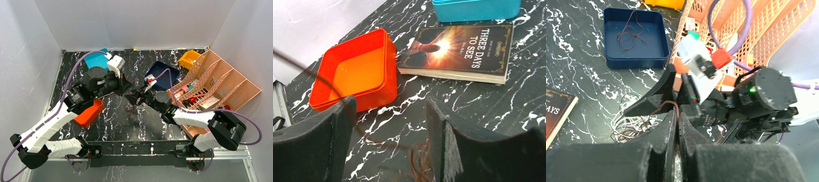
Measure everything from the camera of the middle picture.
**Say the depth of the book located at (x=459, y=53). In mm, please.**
388 millimetres from the camera.

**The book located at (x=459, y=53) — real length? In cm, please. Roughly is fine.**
It's about 21 centimetres long.

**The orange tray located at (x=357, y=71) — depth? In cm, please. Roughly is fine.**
Around 50 centimetres.

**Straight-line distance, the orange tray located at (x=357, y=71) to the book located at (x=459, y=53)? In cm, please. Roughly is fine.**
That's roughly 26 centimetres.

